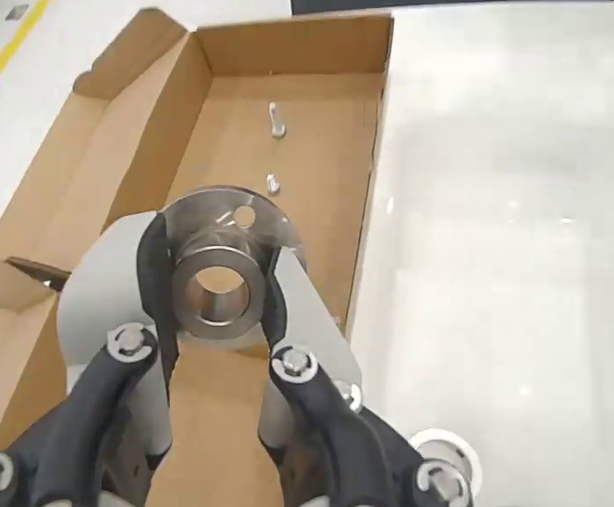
Is it the case that the point at (24, 116) lies farther from the camera than the point at (494, 45)? -> yes
Between the point at (610, 221) and the point at (418, 32), which is nearer the lens? Tell me briefly. -> Looks like the point at (610, 221).
Give an estimate of the distance between the point at (610, 221) and the point at (572, 74). Answer in a sentence. -> It's about 16.8 centimeters.
Tell me how far into the scene the point at (572, 74) sits, measured from the camera. Answer in a sentence. -> I'd estimate 45.6 centimeters.
Which is nearest the camera out of the point at (228, 152) and the point at (93, 232)? Answer in a sentence. -> The closer one is the point at (93, 232).
